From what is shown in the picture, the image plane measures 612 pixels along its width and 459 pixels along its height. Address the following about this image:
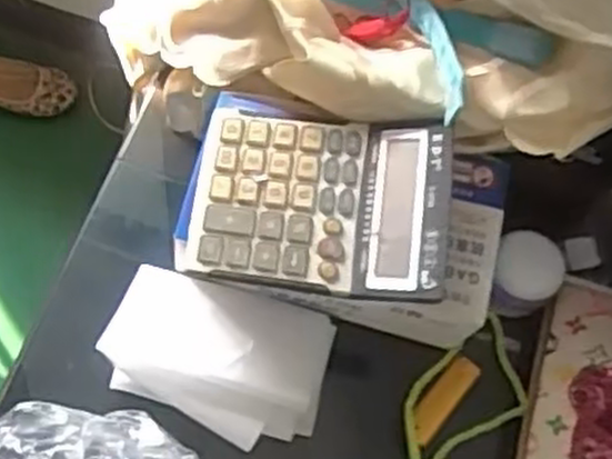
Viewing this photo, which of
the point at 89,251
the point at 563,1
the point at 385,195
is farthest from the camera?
the point at 89,251

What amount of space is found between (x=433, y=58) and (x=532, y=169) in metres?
0.144

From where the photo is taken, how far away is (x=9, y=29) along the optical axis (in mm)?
1687

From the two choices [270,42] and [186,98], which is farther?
[186,98]

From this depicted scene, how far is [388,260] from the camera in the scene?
591 millimetres

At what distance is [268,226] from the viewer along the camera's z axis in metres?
0.607

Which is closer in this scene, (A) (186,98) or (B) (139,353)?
(B) (139,353)

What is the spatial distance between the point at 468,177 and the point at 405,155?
0.191 ft

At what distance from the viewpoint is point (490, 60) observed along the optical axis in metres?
0.645

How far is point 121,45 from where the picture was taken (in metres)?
0.784

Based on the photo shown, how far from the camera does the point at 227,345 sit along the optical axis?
63.6 cm

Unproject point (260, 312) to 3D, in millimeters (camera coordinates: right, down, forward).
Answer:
(-35, 63, 662)

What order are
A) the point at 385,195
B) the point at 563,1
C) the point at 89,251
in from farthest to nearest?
the point at 89,251
the point at 385,195
the point at 563,1

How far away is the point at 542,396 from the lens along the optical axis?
2.211 ft

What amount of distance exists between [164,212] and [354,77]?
0.678 ft

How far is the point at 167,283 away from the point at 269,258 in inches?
4.40

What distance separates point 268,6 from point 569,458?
385mm

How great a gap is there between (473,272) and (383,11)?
20.9cm

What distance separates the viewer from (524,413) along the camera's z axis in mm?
677

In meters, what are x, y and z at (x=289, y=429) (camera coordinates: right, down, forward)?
(-0.013, 0.144, 0.634)

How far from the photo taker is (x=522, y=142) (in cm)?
62.9

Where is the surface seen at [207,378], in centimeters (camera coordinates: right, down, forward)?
(-7.2, 10.8, 62.8)
